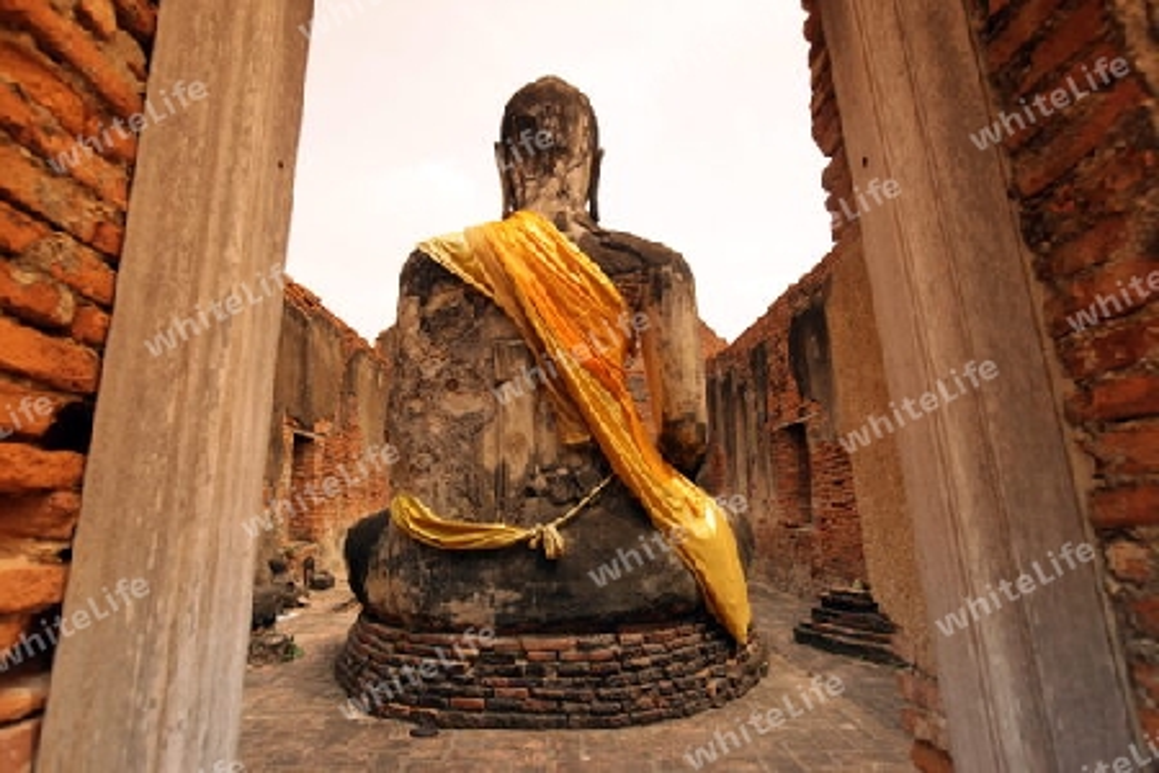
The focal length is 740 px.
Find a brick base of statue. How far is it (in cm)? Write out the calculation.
Pixel: (547, 676)
Endpoints: (341, 676), (763, 671)
Apparent size = sqrt((763 - 341)^2 + (676 - 671)^2) = 422 px
Real size ≈ 183.9 cm
Distance from the camera = focal length * real size / apparent size = 740 * 183.9 / 422 = 322.5 cm
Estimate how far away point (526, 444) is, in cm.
356.4
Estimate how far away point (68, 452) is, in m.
1.40
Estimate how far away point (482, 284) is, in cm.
365.3
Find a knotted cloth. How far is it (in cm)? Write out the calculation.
Pixel: (583, 398)
Endpoints: (485, 228), (737, 640)
Apparent size = sqrt((737 - 485)^2 + (640 - 228)^2) = 483 px
Real size ≈ 228.0 cm
Distance from the camera = focal length * real size / apparent size = 740 * 228.0 / 483 = 349.3 cm
